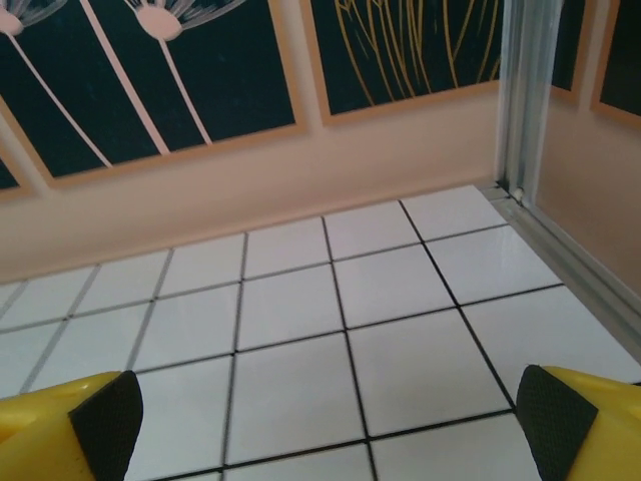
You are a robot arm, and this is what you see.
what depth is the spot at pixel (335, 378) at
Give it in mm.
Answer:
About 309 mm.
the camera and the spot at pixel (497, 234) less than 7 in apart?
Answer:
No.
